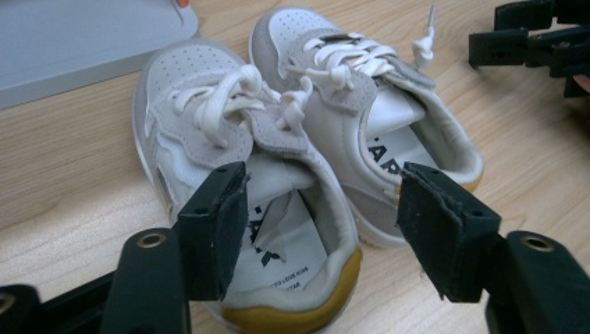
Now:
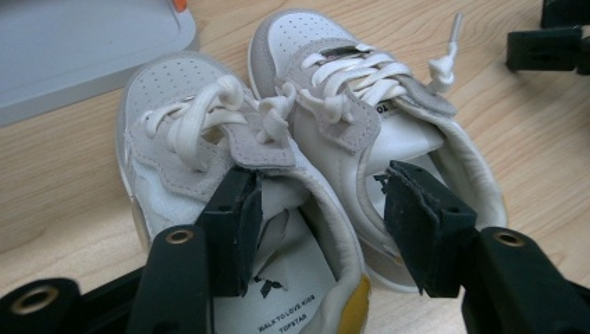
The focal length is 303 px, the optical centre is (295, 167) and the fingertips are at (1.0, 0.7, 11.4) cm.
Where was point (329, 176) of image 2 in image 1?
[333, 141]
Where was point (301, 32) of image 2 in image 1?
[298, 24]
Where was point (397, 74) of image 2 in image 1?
[386, 54]
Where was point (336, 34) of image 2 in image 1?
[329, 26]
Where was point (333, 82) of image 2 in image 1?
[334, 59]
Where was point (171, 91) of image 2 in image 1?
[192, 74]
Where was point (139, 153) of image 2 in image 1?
[165, 127]
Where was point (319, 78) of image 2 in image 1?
[320, 57]
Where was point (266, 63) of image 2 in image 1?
[268, 50]
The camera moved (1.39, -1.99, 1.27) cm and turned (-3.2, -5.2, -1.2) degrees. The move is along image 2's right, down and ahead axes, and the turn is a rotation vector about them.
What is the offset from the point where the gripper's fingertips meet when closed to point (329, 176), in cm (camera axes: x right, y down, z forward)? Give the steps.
Match in image 1: (333, 141)
Lens distortion: small
Without the rotation = (333, 141) rotated by (3.2, 5.2, 1.2) degrees = (362, 124)
Disparity in y = 124 - 176 = -52 px
Pixels from centre = 124 - 167 = -43 px
Depth = (focal length * move down - pixels from centre * move ahead) / disparity = (303 * (-1.99) - (-43) * 1.27) / (-52) = (-602.97 - (-54.61)) / (-52) = -548.36 / (-52) = 10.5 cm
Right of the camera = (x - centre x) * depth / focal length = (329 - 295) * 10.5 / 303 = 1.2 cm
Down from the camera = (y - centre y) * depth / focal length = (176 - 167) * 10.5 / 303 = 0.3 cm
Offset = (right, down, depth) - fingertips = (1.2, 0.3, 10.5) - (1.0, 0.7, 11.4) = (0.2, -0.4, -0.9) cm
Is that point where the fingertips would close? yes
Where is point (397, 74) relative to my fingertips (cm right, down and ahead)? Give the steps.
Match in image 1: (386, 54)
Lens distortion: small
Without the rotation = (386, 54) rotated by (3.2, 5.2, 1.2) degrees = (422, 32)
Disparity in y = 32 - 74 = -42 px
Pixels from centre = 32 - 167 = -135 px
Depth = (focal length * move down - pixels from centre * move ahead) / disparity = (303 * (-1.99) - (-135) * 1.27) / (-42) = (-602.97 - (-171.45)) / (-42) = -431.52 / (-42) = 10.3 cm
Right of the camera = (x - centre x) * depth / focal length = (397 - 295) * 10.3 / 303 = 3.5 cm
Down from the camera = (y - centre y) * depth / focal length = (74 - 167) * 10.3 / 303 = -3.2 cm
Offset = (right, down, depth) - fingertips = (3.5, -3.2, 10.3) - (1.0, 0.7, 11.4) = (2.5, -3.9, -1.1) cm
Is that point where the fingertips would close? no
